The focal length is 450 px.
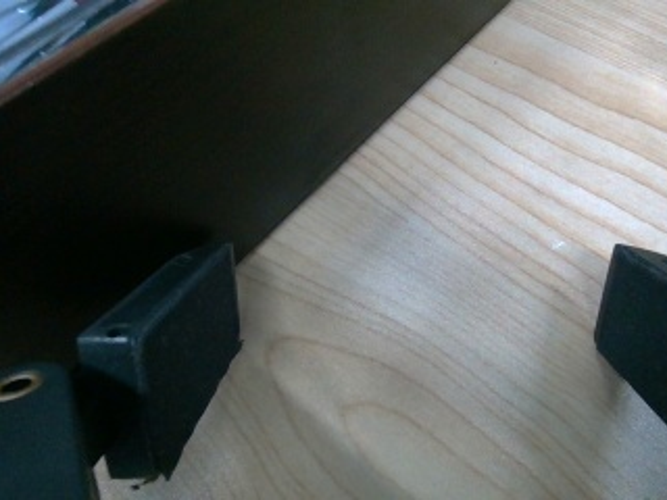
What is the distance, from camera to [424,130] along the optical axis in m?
0.128

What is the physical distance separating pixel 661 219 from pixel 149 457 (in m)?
0.122

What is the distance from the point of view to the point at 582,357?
9.5 cm

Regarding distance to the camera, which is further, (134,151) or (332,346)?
(332,346)

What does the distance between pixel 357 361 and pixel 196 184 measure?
49 millimetres

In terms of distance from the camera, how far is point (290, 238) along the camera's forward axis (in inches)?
4.50

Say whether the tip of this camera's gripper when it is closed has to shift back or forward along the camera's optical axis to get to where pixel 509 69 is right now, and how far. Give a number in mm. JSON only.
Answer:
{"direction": "forward", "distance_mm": 25}

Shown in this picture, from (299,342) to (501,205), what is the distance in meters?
0.061

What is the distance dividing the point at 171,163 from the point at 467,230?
70mm

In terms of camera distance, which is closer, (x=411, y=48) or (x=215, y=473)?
(x=215, y=473)

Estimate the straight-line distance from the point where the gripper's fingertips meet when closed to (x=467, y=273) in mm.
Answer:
15

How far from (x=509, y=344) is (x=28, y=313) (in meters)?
0.089

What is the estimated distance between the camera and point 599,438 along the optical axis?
87mm

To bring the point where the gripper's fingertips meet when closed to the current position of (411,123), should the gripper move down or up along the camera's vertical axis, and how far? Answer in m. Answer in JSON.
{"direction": "up", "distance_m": 0.043}

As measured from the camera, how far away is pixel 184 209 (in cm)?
8.4

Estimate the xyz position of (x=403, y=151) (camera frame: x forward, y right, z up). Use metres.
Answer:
(0.125, 0.020, 0.028)

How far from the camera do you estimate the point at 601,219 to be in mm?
110

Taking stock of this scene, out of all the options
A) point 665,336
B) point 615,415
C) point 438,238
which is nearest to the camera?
point 665,336

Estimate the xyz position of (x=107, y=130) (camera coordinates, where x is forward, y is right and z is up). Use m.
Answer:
(0.063, -0.030, 0.016)

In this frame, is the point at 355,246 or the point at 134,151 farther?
the point at 355,246

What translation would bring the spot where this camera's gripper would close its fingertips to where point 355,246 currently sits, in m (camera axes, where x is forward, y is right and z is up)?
(0.001, -0.013, 0.007)

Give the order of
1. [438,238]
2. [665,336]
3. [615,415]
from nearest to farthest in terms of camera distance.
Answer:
1. [665,336]
2. [615,415]
3. [438,238]

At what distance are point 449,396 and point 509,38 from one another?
11.6 centimetres

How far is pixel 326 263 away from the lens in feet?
0.363

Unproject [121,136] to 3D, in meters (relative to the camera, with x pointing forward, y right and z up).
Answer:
(0.065, -0.029, 0.016)

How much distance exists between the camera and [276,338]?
0.103 metres

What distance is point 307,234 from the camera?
115mm
